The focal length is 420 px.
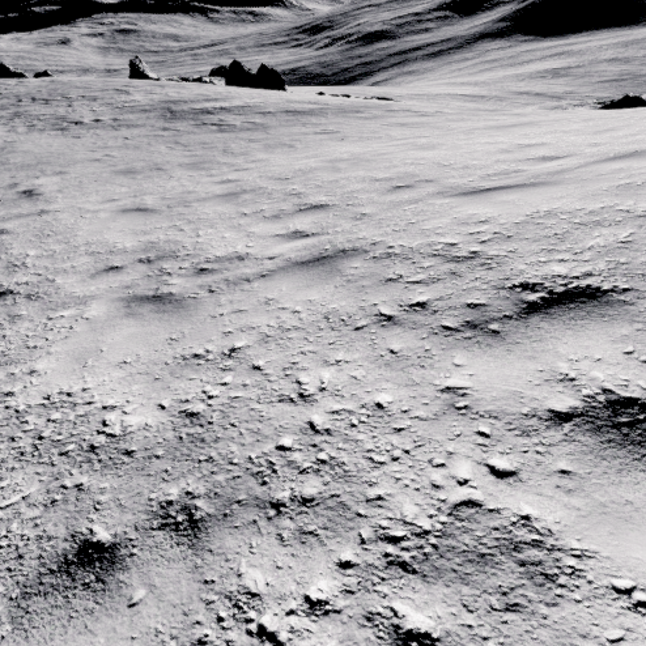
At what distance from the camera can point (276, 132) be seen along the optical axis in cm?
1421

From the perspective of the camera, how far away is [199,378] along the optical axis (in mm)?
2676

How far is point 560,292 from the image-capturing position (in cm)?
260

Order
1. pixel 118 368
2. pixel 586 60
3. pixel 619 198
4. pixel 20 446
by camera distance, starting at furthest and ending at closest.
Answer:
1. pixel 586 60
2. pixel 619 198
3. pixel 118 368
4. pixel 20 446

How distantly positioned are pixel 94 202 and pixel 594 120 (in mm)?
10122

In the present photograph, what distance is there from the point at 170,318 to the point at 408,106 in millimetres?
18906

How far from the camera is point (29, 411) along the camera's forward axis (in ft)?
8.86

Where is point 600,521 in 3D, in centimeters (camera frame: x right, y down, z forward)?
(92, 66, 136)

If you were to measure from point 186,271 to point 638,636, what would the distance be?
4631 millimetres

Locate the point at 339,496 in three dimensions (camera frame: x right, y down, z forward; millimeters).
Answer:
(68, 706, 1684)

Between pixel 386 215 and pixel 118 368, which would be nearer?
pixel 118 368

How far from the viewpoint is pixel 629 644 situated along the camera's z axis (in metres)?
1.04

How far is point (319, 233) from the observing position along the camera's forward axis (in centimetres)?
513

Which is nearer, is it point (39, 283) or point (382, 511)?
point (382, 511)

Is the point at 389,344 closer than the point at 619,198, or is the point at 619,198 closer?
the point at 389,344

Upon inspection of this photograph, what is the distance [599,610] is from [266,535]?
3.60ft

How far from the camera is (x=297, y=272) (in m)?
4.03

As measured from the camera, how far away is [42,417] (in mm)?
2605

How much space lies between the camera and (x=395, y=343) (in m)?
2.57

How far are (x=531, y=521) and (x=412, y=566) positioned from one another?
44cm

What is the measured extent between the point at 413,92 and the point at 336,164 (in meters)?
54.4

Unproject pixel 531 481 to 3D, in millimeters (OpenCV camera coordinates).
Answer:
(785, 598, 1547)

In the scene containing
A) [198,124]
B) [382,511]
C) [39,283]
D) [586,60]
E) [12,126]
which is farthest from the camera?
[586,60]
